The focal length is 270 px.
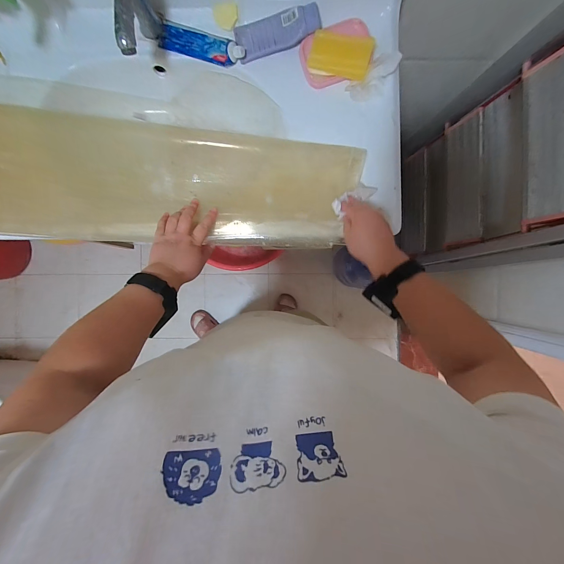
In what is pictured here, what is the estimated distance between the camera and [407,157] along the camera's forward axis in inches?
37.46

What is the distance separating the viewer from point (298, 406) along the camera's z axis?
7.60 inches

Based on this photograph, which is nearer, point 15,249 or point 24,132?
point 24,132

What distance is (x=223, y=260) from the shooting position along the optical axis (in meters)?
1.142

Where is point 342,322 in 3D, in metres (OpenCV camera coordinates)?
(0.280, 0.186, 1.257)

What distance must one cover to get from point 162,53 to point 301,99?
11.13 inches

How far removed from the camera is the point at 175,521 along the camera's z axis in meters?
0.136

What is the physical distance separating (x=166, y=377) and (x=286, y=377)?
93 millimetres

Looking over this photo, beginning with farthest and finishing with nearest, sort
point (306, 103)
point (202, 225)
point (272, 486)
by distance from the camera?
1. point (306, 103)
2. point (202, 225)
3. point (272, 486)

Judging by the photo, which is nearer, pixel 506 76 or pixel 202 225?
pixel 202 225

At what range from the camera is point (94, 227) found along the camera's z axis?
0.483 m

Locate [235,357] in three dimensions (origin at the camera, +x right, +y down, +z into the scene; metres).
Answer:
(-0.042, 0.066, 0.236)

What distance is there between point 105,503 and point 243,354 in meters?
0.126

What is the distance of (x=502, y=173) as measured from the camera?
2.197 feet

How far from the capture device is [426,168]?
34.97 inches

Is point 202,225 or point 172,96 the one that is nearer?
point 202,225

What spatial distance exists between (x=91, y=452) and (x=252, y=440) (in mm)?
96

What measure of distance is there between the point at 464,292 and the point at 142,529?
2.848 ft

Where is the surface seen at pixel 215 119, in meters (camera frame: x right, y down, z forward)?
(-0.153, -0.372, 0.608)

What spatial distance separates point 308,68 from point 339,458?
2.019ft

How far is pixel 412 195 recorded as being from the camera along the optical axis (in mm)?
966

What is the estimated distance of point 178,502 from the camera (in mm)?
143

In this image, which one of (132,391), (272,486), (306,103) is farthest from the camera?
(306,103)
